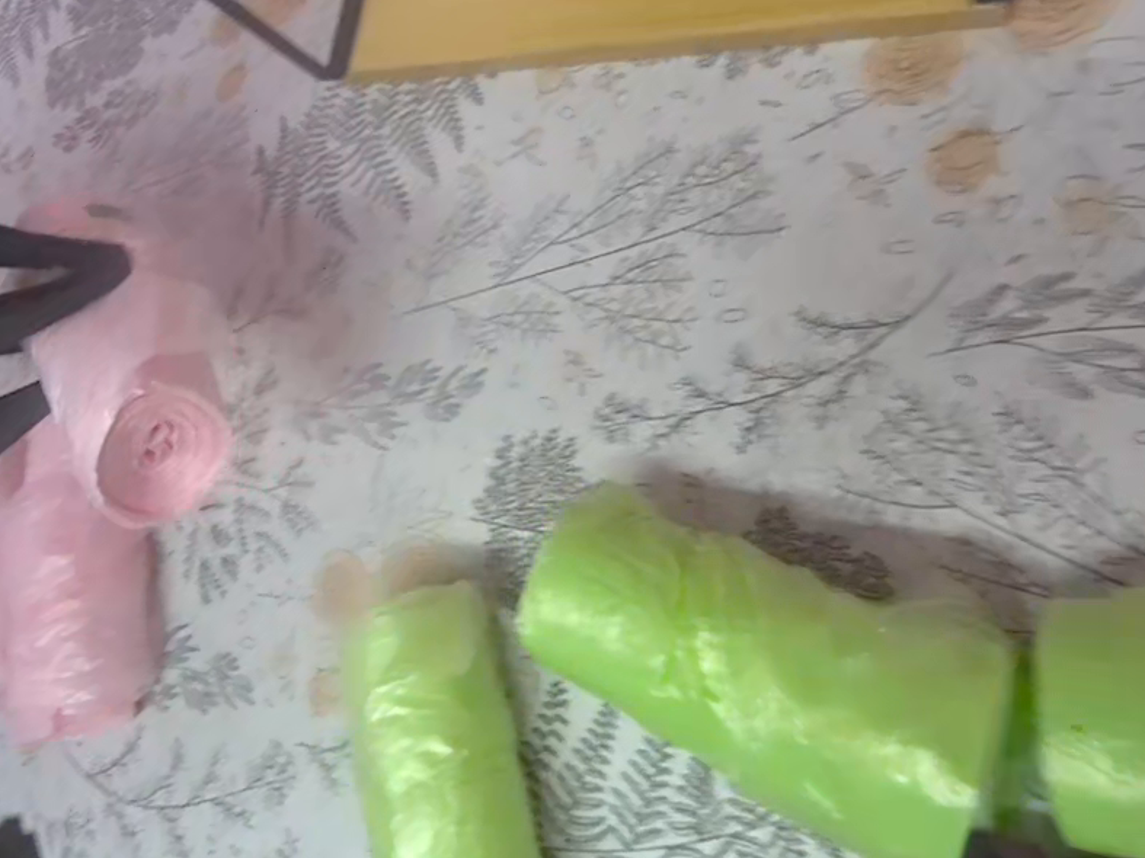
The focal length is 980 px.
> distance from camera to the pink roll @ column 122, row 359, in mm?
Depth: 334 millimeters.
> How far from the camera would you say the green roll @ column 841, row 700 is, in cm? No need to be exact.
24 centimeters.
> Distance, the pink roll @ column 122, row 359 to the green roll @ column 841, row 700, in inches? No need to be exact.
It's about 10 inches.
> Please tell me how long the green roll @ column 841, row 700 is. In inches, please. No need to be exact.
Roughly 5 inches.
